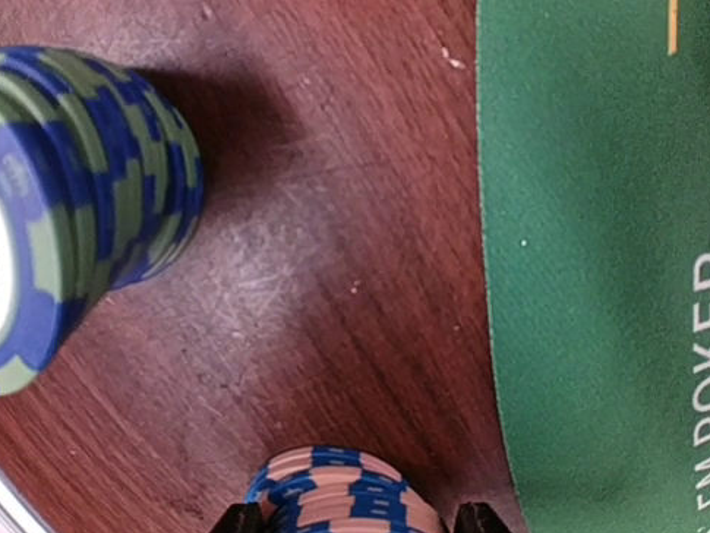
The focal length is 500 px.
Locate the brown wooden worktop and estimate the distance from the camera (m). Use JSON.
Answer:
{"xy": [315, 297], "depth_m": 0.090}

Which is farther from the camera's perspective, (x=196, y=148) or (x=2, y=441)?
(x=2, y=441)

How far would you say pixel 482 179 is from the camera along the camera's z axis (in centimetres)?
8.0

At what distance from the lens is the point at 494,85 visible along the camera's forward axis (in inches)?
2.96

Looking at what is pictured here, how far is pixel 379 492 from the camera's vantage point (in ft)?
0.269

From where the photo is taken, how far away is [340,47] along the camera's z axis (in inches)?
3.04

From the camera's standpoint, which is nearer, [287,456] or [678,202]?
[678,202]

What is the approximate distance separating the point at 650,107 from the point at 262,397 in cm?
9.2

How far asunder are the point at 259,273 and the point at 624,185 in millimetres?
67

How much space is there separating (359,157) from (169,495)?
0.091m

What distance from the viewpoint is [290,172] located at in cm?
8.4

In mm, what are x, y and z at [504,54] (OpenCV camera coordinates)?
(24, -34, 73)

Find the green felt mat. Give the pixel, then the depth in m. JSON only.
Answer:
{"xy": [608, 242], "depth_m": 0.081}

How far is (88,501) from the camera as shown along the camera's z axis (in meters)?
0.112

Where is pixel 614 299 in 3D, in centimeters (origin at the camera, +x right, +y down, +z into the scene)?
(4.8, 0.6, 8.3)

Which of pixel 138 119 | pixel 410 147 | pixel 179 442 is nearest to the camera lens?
pixel 138 119

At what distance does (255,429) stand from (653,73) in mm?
103

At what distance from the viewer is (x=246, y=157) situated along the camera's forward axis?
0.274 feet

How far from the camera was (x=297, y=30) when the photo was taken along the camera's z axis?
7.7 cm
